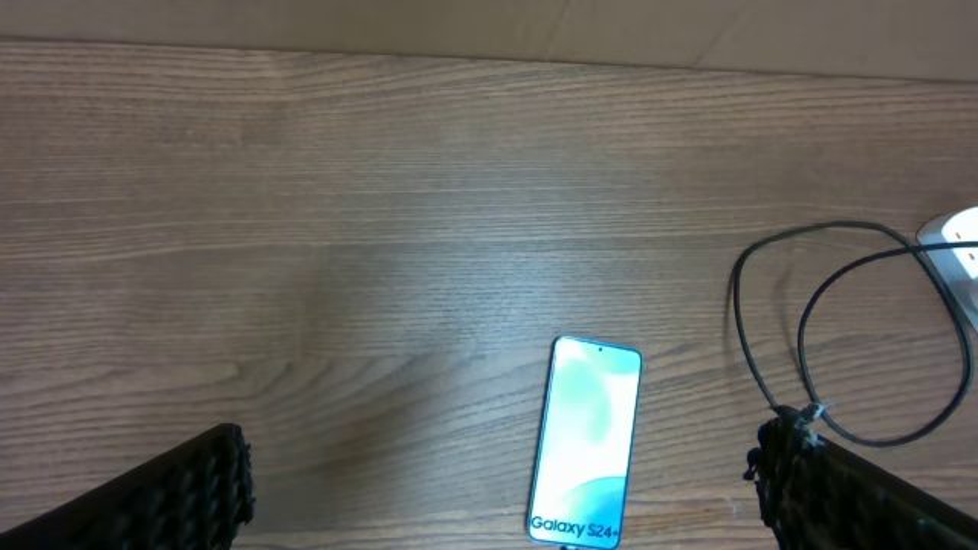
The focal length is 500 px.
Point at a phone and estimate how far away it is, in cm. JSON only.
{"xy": [575, 518], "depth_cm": 38.2}
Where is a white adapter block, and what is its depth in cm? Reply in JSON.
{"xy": [952, 228], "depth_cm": 45.2}
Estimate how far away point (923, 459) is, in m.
0.443
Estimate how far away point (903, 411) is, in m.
0.447
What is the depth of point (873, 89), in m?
0.494
